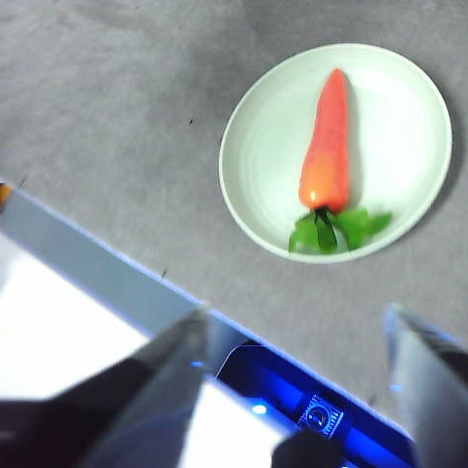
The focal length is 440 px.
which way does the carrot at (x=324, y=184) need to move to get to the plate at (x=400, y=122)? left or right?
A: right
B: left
A
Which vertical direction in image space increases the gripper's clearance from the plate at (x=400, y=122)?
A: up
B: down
B
